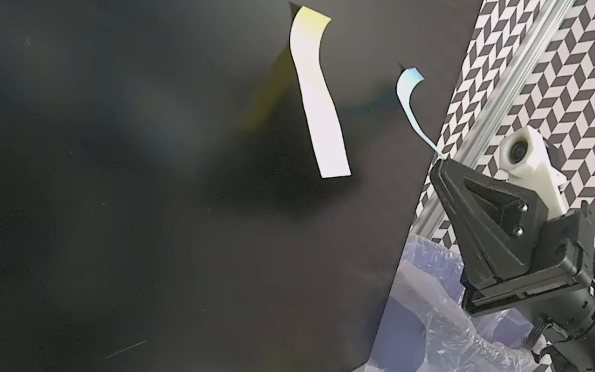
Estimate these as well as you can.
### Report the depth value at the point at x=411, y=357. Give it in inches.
Estimated at 16.3 inches.

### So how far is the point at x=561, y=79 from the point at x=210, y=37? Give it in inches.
Around 26.0 inches.

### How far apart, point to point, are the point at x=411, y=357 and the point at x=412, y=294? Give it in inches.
approx 2.5 inches

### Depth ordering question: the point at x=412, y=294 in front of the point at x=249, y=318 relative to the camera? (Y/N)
N

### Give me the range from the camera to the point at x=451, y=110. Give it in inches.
It's about 26.8 inches away.

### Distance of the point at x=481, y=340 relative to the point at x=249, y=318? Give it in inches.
About 10.2 inches, straight-line.

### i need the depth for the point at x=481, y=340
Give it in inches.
Looks like 15.8 inches.

